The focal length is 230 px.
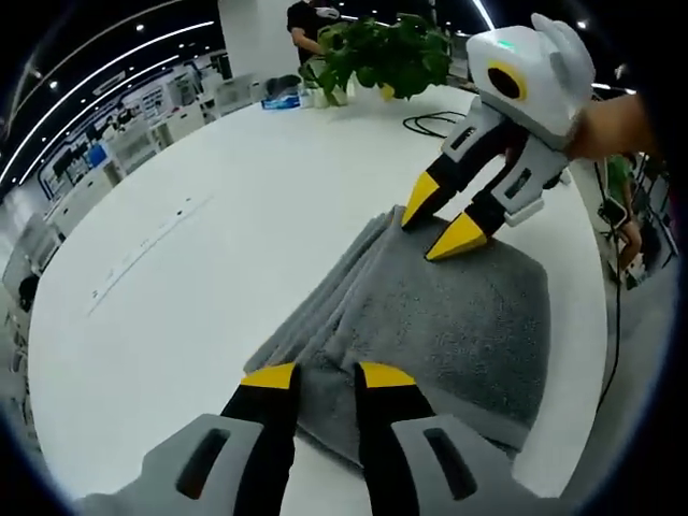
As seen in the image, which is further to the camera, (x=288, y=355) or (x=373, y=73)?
(x=373, y=73)

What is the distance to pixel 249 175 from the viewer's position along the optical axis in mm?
322

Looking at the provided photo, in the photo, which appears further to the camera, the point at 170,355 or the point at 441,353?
the point at 170,355

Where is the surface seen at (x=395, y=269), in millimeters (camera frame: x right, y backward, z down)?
(41, -157, 5)

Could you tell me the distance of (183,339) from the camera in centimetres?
16.2

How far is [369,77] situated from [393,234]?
1.380 ft

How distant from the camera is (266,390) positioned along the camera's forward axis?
80 mm

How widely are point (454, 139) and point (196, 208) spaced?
332 mm

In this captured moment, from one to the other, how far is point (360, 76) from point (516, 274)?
1.570 ft

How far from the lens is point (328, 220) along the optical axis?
238 millimetres

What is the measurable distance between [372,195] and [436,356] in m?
0.20

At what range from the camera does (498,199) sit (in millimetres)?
119

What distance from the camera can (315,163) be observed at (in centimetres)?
32.4

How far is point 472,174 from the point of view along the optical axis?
146mm

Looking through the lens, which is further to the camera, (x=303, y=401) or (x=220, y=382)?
(x=220, y=382)

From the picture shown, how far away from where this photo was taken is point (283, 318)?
6.76 inches

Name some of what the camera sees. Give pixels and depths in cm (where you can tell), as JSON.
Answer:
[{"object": "potted plant", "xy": [387, 54]}, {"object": "grey towel", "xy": [450, 313], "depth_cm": 13.1}, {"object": "black cable", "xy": [430, 124]}, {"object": "thin strip", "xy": [141, 254], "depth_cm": 23.8}, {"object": "round white table", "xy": [215, 183], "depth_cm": 32.4}]

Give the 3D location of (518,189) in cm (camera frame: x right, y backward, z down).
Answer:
(11.9, -10.8, -4.7)
